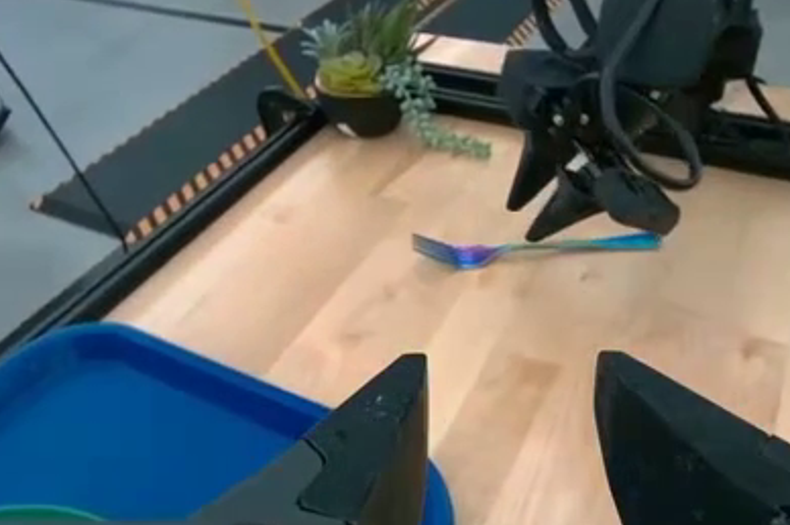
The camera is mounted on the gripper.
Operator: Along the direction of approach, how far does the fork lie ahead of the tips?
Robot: 0.421 m
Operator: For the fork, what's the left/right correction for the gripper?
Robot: 0.004 m left
